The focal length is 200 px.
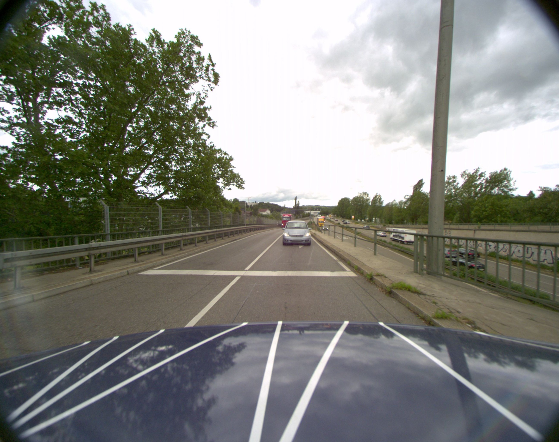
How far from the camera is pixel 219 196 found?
78.4ft

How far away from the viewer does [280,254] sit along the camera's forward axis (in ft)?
31.1

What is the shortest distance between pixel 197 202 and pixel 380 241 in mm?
44264

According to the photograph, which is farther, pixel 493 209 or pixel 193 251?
pixel 493 209

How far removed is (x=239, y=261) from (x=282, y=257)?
6.37 ft

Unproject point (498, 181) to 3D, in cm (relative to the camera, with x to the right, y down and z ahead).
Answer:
(5818, -1113, 5250)

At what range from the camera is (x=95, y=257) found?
17.6 feet

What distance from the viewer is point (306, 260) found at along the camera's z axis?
7857 millimetres

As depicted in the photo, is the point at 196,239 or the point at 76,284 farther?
the point at 196,239

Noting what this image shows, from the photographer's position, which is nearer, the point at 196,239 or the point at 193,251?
the point at 193,251

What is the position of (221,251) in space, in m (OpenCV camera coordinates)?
(-3.24, 1.52, 10.70)

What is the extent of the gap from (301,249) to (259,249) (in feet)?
8.04

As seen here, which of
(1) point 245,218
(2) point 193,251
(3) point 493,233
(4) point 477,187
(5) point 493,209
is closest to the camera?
(2) point 193,251

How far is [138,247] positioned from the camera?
6.74m

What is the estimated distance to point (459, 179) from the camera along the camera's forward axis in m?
59.8

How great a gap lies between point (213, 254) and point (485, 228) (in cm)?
4790

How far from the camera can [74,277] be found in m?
5.43

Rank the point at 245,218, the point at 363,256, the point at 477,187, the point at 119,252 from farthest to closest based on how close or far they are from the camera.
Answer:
the point at 477,187 > the point at 245,218 > the point at 363,256 > the point at 119,252

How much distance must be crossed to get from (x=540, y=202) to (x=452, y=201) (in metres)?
25.6

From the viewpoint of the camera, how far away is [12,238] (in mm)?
7018

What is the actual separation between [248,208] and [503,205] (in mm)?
57442

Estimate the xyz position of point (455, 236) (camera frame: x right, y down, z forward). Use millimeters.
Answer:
(37797, 2874, 42387)

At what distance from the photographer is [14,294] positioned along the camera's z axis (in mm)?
4005
